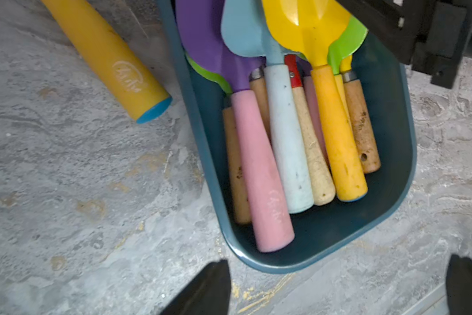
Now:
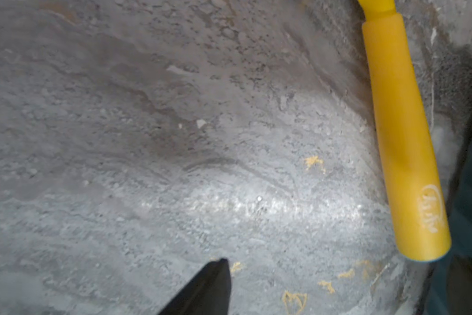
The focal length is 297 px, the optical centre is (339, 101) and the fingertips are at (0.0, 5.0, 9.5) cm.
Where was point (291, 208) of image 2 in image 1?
[45, 133]
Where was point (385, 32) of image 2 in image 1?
out of view
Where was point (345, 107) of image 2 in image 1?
[54, 44]
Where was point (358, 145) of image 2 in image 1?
[84, 69]
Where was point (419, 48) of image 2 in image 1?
out of view
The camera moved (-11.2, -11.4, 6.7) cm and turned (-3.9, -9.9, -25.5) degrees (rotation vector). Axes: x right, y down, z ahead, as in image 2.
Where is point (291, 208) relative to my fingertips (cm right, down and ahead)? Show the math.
In image 1: (45, 133)
Lens distortion: small
Corrected for the turn = (45, 133) rotated by (3.9, 9.9, 25.5) degrees = (146, 8)
Shift in y = 8 − 208 = -200 px
Pixels from centre = 8 − 101 = -93 px
Depth = (focal length × move down − pixels from centre × move ahead) / shift = (297 × (-11.4) − (-93) × 6.7) / (-200) = (-3385.8 − (-623.1)) / (-200) = -2762.7 / (-200) = 13.8 cm
Right of the camera ≈ -2.2 cm
Down from the camera ≈ 4.6 cm
From the fingertips = (right, down, depth) − fingertips = (-2.2, 4.6, 13.8) − (0.0, 5.0, 9.5) = (-2.2, -0.4, 4.3) cm
Is that point where the fingertips would close? no
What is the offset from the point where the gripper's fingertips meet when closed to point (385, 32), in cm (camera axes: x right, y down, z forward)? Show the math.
In image 1: out of view, so can't triangulate
Depth by eye ≈ 11.8 cm
Right of the camera ≈ 1.9 cm
Down from the camera ≈ -2.6 cm
From the fingertips = (right, down, depth) − fingertips = (1.9, -2.6, 11.8) − (0.0, 5.0, 9.5) = (1.9, -7.6, 2.3) cm
Is that point where the fingertips would close? no
